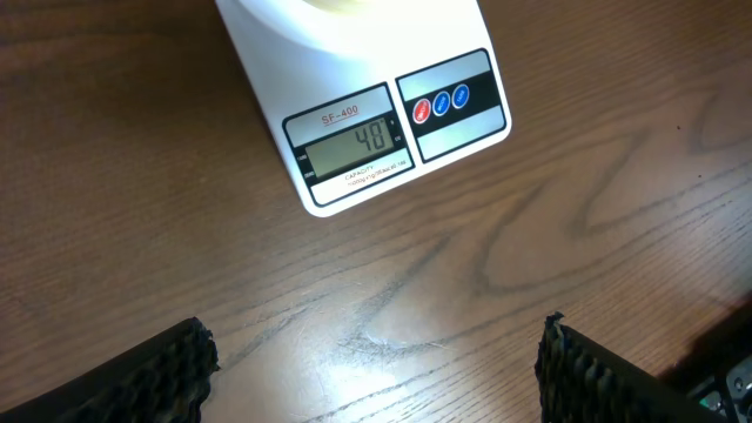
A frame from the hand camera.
the display real-world length - 0.05 meters
distance the white scale at <377, 80> to the display at <364, 141> - 0.04 meters
width (the display) - 0.02 meters
the display depth from viewpoint - 0.23 meters
